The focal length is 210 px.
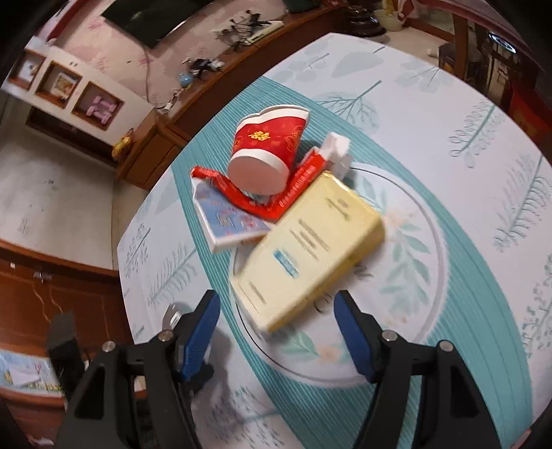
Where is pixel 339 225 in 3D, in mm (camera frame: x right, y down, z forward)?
(40, -8, 130)

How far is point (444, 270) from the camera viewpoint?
0.12 meters

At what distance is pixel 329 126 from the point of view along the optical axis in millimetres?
198

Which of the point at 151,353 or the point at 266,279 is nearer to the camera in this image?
the point at 151,353

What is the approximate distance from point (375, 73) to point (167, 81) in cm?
170.3

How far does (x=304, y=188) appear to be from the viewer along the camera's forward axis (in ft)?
0.53

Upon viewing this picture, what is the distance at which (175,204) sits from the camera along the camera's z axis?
29.0 cm

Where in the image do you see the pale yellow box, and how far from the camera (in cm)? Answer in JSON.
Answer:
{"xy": [310, 256], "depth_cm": 13.6}

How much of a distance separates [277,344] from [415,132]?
0.24m

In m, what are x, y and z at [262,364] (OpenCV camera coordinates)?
(-0.014, 0.119, 0.173)

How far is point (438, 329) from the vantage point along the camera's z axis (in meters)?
0.11

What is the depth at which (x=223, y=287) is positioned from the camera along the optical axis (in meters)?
0.21

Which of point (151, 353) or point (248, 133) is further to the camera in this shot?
point (248, 133)

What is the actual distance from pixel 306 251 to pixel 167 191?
0.28m

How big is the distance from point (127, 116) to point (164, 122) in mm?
408

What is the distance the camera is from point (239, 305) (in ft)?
0.65

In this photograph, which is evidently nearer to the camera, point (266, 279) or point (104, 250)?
point (266, 279)

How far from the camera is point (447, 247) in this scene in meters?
0.12
